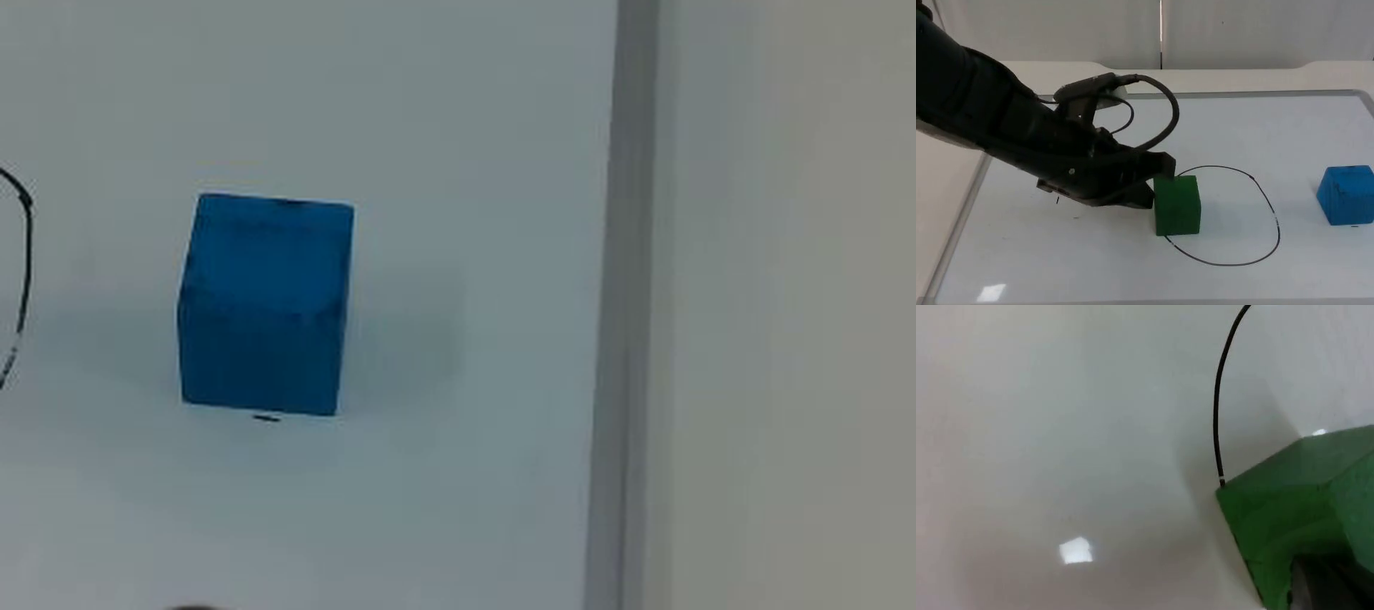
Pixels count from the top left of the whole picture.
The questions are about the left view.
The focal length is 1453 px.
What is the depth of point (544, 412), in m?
0.468
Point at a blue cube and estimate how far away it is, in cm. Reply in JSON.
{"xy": [264, 307], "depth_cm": 43.0}
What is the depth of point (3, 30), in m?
0.594
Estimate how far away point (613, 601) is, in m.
0.425
